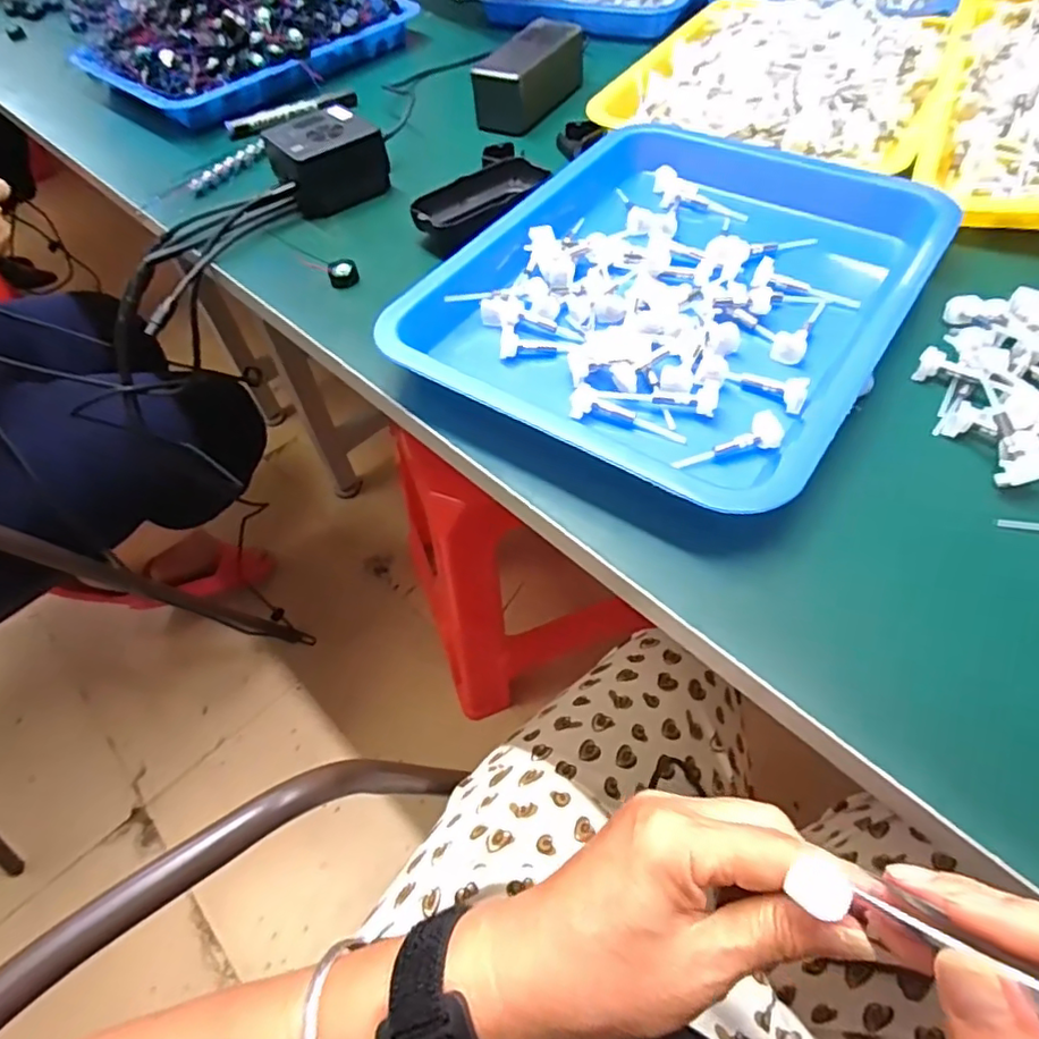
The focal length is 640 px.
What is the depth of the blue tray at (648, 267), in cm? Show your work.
Opposite edges: (395, 299), (803, 490)
True span ≈ 29.3 cm
Span in pixels = sqrt((803 - 395)^2 + (490 - 299)^2) = 450 px
Distance = focal length * true span / span in pixels = 640 * 29.3 / 450 = 41.7 cm
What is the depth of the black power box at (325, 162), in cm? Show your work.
Opposite edges: (277, 178), (383, 138)
True span ≈ 9.2 cm
Span in pixels = sqrt((383 - 277)^2 + (178 - 138)^2) = 113 px
Distance = focal length * true span / span in pixels = 640 * 9.2 / 113 = 52.1 cm
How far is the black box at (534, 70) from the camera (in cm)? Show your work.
Opposite edges: (475, 118), (584, 34)
True span ≈ 12.6 cm
Span in pixels = sqrt((584 - 475)^2 + (118 - 34)^2) = 138 px
Distance = focal length * true span / span in pixels = 640 * 12.6 / 138 = 58.4 cm
